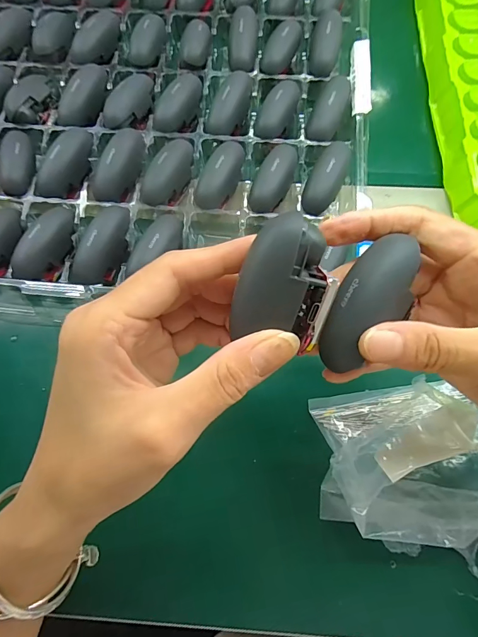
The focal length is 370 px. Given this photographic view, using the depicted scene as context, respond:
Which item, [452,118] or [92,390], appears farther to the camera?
[452,118]

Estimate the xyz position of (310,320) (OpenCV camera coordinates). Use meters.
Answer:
(0.029, 0.001, 0.151)

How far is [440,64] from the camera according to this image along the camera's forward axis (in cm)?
33.8

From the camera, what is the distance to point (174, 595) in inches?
10.48

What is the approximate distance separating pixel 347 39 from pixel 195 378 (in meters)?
0.37

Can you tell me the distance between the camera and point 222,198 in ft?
0.98

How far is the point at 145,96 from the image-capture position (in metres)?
0.33

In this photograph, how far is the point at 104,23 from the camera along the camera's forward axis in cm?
34.3

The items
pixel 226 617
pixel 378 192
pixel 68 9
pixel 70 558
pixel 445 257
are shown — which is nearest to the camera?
pixel 445 257

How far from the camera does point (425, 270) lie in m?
0.18

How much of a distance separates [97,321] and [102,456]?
49mm

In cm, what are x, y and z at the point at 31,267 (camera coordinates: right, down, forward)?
(-15.4, -3.8, 27.5)

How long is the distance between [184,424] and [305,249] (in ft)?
0.26

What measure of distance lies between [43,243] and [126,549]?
230 mm

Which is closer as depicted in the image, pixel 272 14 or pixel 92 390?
pixel 92 390

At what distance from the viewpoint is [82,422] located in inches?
5.42

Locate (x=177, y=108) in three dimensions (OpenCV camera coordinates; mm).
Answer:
(-52, -177, 311)

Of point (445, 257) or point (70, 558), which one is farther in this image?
point (70, 558)

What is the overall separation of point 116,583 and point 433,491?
8.89 inches

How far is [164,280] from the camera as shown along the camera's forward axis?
14.8 centimetres

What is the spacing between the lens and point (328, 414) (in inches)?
10.84

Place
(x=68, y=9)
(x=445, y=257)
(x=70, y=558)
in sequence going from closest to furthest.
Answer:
(x=445, y=257), (x=70, y=558), (x=68, y=9)

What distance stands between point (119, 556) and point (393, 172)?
39.5cm
